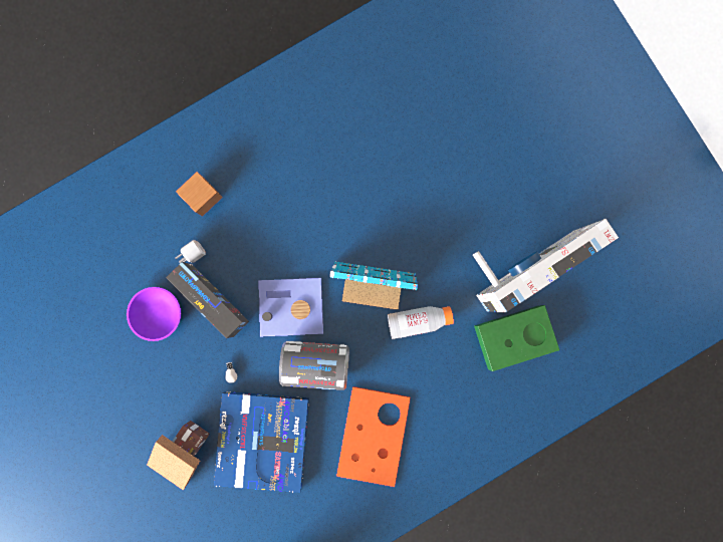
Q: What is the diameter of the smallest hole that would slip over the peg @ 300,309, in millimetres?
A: 33
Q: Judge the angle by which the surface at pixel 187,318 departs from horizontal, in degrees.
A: 0
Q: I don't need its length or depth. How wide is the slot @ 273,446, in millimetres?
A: 51
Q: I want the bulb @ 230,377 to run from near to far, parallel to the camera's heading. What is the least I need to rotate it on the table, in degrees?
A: 13
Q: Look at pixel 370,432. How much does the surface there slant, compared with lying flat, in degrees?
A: 0
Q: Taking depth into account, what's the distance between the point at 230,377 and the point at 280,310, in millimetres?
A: 141
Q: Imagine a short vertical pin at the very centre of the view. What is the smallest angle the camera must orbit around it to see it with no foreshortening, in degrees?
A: 86
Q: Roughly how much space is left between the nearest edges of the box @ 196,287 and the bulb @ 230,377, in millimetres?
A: 42
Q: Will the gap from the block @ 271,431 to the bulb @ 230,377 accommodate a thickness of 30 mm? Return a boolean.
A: false
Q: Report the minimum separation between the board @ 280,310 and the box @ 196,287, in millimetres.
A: 20
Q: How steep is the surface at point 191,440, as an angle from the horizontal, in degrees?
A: 1
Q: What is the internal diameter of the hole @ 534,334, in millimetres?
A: 39
